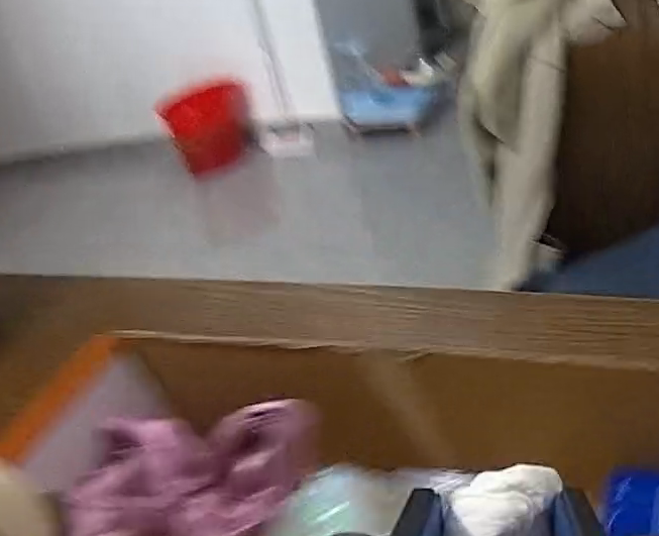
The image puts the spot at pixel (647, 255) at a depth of 71.6 cm.
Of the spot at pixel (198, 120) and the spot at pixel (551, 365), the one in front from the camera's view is the spot at pixel (551, 365).
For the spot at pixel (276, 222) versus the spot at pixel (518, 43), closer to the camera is the spot at pixel (518, 43).
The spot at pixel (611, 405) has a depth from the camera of 24.4 cm.
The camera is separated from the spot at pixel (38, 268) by 267.0 cm.
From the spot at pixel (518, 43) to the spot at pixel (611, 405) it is 64.2 cm.
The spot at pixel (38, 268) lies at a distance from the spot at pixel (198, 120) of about 81.1 cm.
